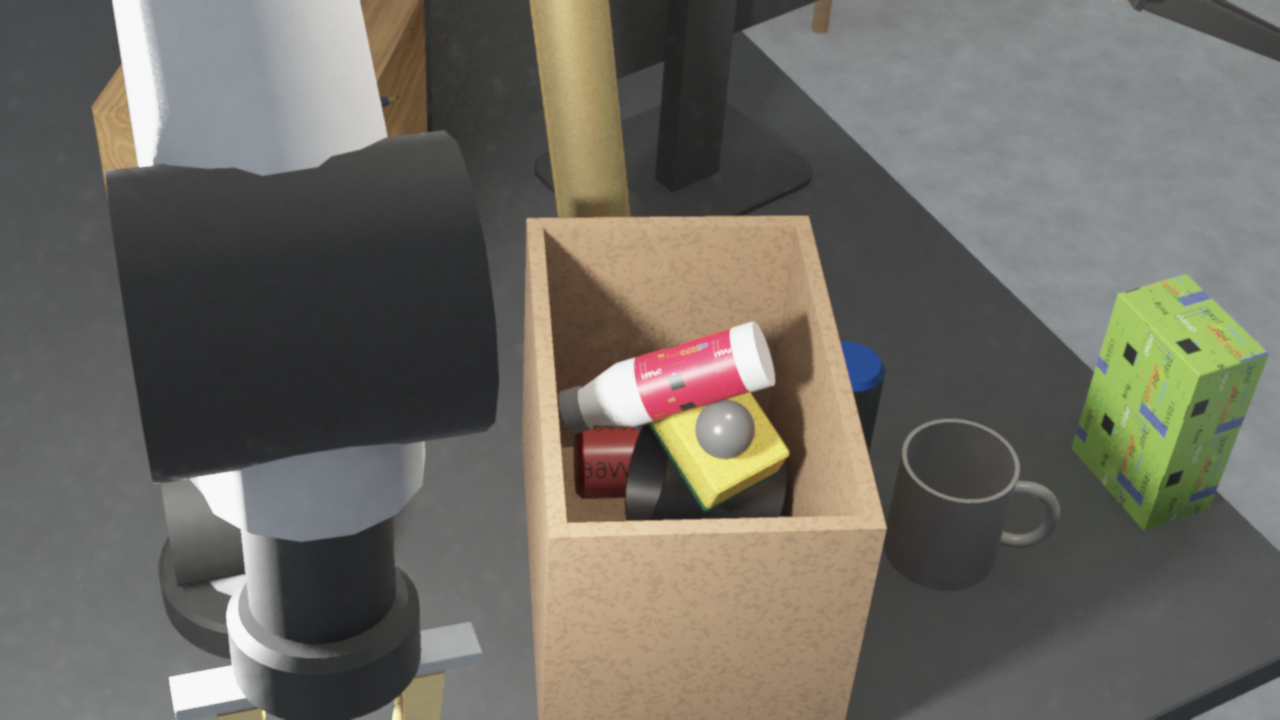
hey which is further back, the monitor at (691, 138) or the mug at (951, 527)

The monitor.

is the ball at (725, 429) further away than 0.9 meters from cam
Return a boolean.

True

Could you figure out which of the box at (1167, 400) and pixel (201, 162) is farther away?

The box at (1167, 400).

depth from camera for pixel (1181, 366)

1.32 meters.

